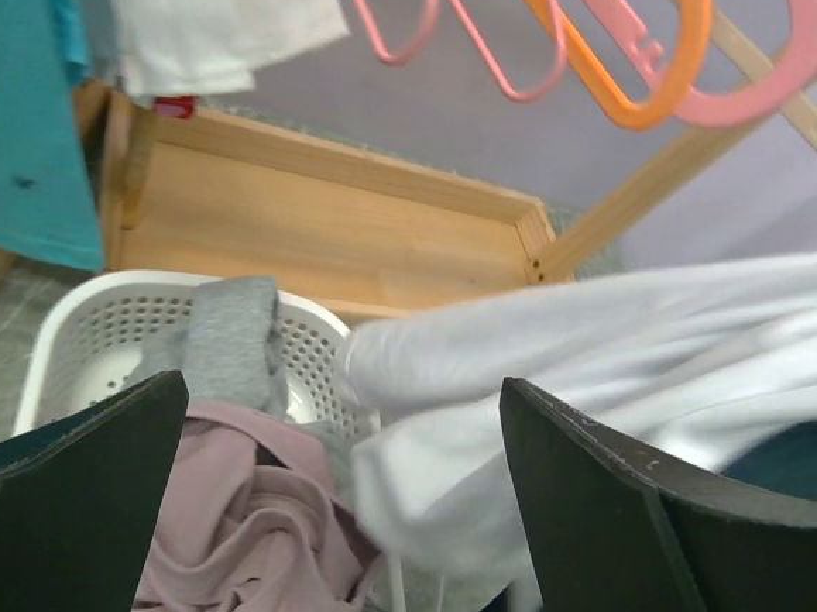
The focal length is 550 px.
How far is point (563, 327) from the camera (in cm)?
20.3
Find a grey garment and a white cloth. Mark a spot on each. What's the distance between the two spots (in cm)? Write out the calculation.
Grey garment: at (226, 350), depth ≈ 36.9 cm
White cloth: at (194, 37), depth ≈ 24.7 cm
Offset in the image plane ≈ 14.8 cm
Depth offset = 36.9 - 24.7 = 12.2 cm
Total distance = sqrt(offset in the image plane^2 + depth offset^2) = sqrt(14.8^2 + 12.2^2) = 19.2 cm
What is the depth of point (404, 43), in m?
0.648
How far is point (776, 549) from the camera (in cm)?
5.0
